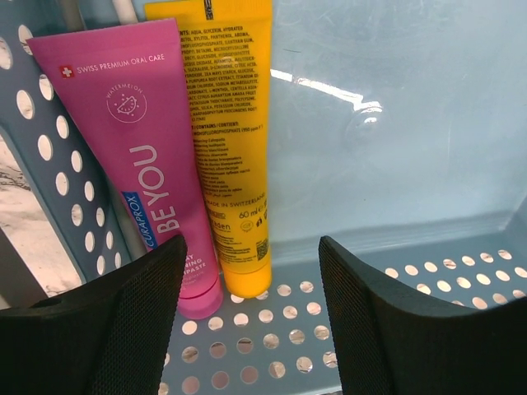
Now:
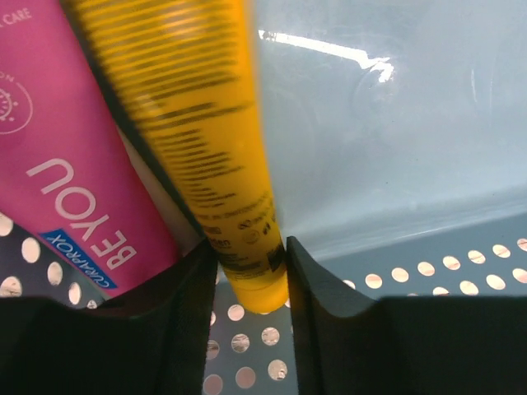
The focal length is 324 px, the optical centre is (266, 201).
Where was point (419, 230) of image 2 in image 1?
[388, 243]
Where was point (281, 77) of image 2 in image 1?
[298, 110]
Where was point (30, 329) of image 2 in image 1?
on the gripper
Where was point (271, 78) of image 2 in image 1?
[291, 110]
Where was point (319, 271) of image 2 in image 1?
on the gripper
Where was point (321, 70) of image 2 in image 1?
[326, 108]
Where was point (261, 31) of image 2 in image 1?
[290, 76]
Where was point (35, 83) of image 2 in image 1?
[151, 95]
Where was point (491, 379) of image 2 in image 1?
on the gripper
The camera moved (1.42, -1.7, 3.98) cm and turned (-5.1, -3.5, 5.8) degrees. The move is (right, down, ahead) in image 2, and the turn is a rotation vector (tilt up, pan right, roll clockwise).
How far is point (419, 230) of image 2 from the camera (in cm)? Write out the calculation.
Match in image 1: (388, 243)
Lens distortion: small
With the camera's turn undone = (388, 243) rotated by (5.1, 3.5, -5.8) degrees = (413, 201)
Disparity in y = 201 - 230 = -29 px
Pixels from centre = 201 - 201 = 0 px
Depth = (focal length * move down - pixels from centre * move ahead) / disparity = (324 * (-1.7) - 0 * 3.98) / (-29) = (-550.8 - 0) / (-29) = -550.8 / (-29) = 19.0 cm
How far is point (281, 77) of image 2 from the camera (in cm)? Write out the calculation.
Match in image 1: (298, 110)
Lens distortion: small
With the camera's turn undone = (298, 110) rotated by (5.1, 3.5, -5.8) degrees = (308, 73)
Disparity in x = 308 - 281 = 27 px
Pixels from centre = 308 - 266 = 42 px
Depth = (focal length * move right - pixels from centre * move ahead) / disparity = (324 * 1.42 - 42 * 3.98) / 27 = (460.08 - 167.16) / 27 = 292.92 / 27 = 10.8 cm
